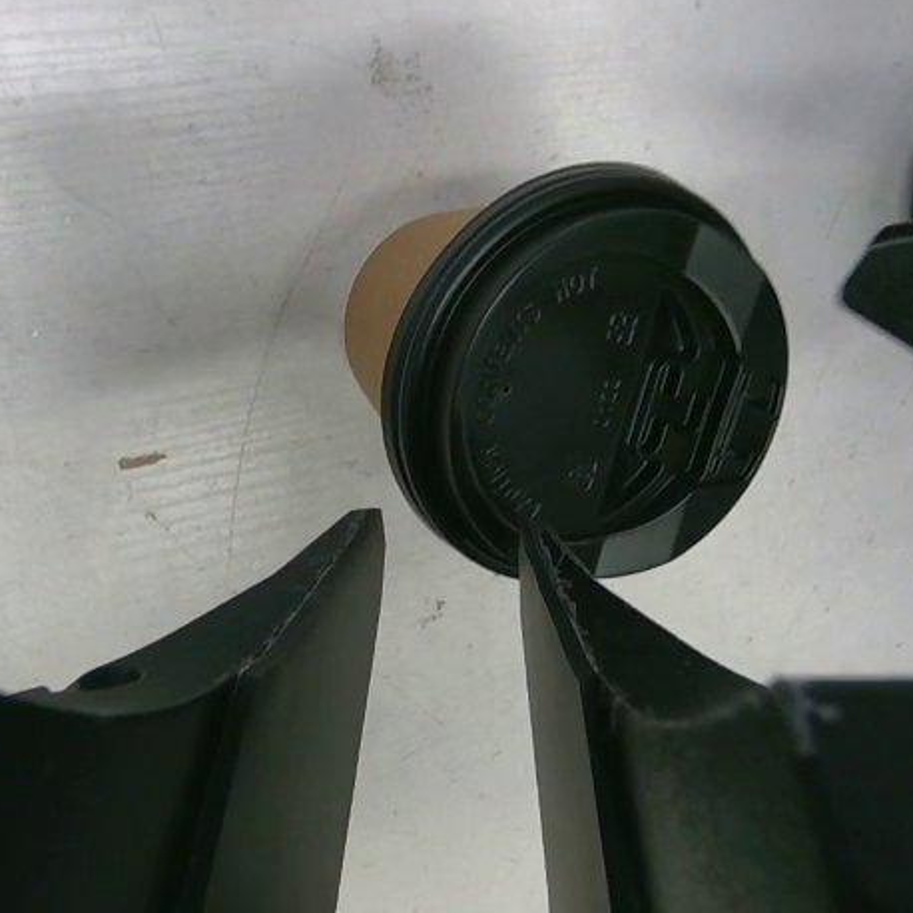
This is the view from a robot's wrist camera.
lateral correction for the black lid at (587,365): right
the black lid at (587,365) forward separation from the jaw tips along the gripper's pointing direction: 1 inch
